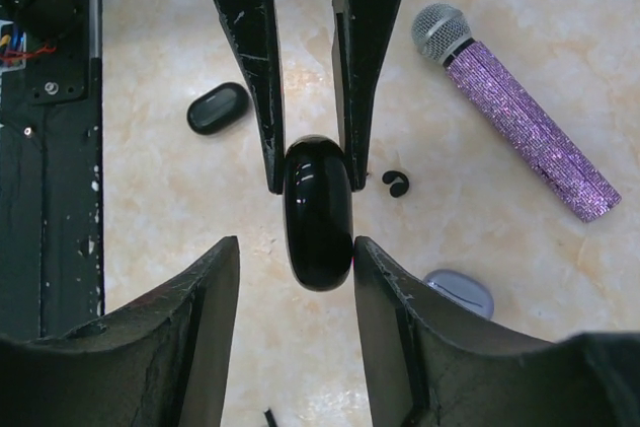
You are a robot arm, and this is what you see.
### Along the line the hand is pointing, how far ahead of the fingertips does the glossy black oval charging case near x=318, y=193 lie (mm)? A rough figure will do.
The forward offset of the glossy black oval charging case near x=318, y=193 from the gripper's fingertips along the gripper's axis is 6 mm.

### What's the approach distance from the fingertips to the purple glitter microphone near x=485, y=81 (mm)? A rough figure will do.
To be level with the purple glitter microphone near x=485, y=81, the gripper must still advance 237 mm.

### Say whether the black earbud near x=395, y=178 is less than 600 mm from the pincer tips. Return a boolean.
True

### Is the purple glitter microphone near x=485, y=81 left or right of the gripper, and by how much (mm)? A rough figure will do.
The side offset from the fingertips to the purple glitter microphone near x=485, y=81 works out to 160 mm to the right.

### Please report the left/right offset of the glossy black oval charging case near x=318, y=193 from the gripper. I need it in mm. A rough figure will do.
The side offset from the fingertips to the glossy black oval charging case near x=318, y=193 works out to 7 mm to the right.

